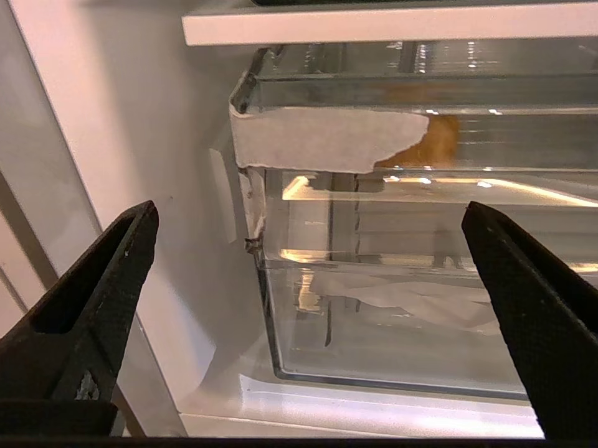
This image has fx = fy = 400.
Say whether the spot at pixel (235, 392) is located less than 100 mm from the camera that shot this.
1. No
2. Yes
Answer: 1.
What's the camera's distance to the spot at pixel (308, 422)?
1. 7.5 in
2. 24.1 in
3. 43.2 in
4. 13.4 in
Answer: 1.
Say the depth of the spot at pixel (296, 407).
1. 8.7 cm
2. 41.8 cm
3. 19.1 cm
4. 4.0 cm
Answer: 3.
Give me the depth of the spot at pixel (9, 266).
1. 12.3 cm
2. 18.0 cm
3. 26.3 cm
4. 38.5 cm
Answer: 2.
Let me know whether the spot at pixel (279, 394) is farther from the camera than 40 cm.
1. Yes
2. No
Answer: 2.
